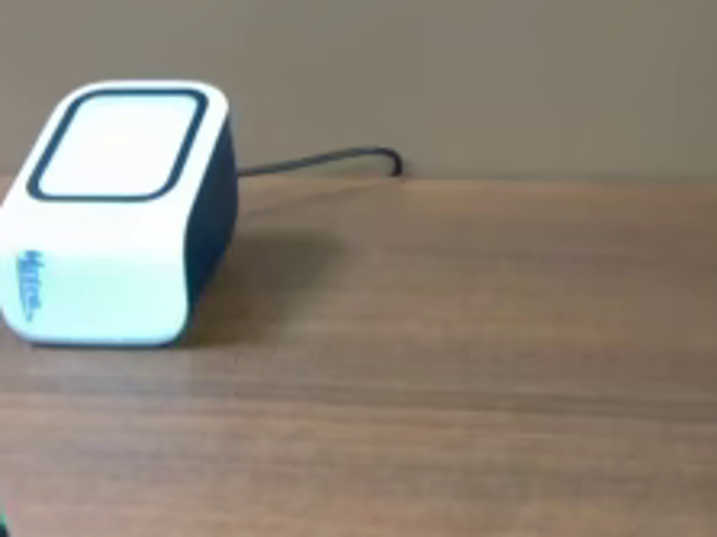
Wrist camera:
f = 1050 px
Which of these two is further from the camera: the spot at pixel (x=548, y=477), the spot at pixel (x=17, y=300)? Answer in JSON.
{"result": "spot at pixel (x=17, y=300)"}

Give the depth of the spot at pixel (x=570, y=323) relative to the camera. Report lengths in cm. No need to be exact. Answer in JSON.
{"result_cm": 49}

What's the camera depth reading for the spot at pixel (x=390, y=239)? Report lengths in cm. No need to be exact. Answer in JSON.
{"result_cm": 58}

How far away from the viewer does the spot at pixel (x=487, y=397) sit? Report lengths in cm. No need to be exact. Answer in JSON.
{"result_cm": 44}

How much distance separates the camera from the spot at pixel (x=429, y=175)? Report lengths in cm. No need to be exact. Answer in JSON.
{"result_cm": 65}

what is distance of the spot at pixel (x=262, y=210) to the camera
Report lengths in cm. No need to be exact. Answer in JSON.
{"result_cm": 63}

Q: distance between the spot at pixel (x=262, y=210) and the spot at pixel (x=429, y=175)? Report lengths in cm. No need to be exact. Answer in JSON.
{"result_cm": 10}

